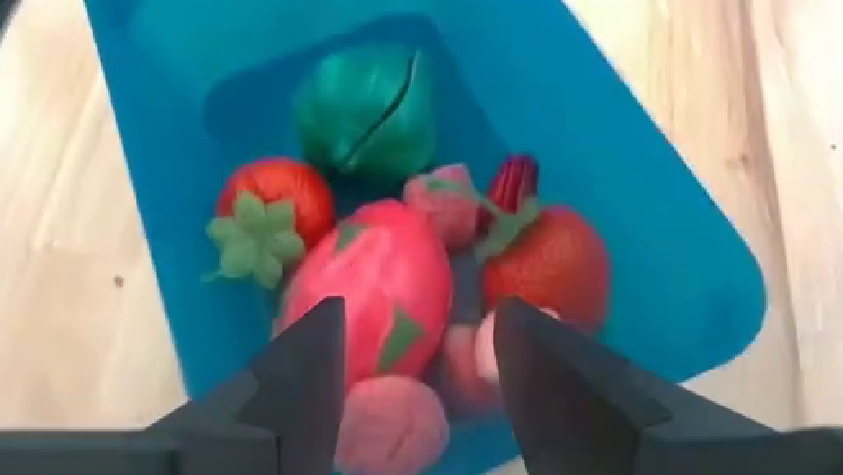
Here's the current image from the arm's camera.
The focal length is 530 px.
What would it take, sideways and vertically, for the arm to point at the green toy in centimetres? No need to be exact. -> 1 left, then 3 up
Check whether the end effector's approach axis comes within 4 cm of the teal tupperware. -> No.
how far forward along the gripper's axis is the green toy relative to the finger tips
(in centimetres) No need to be exact. -> 8
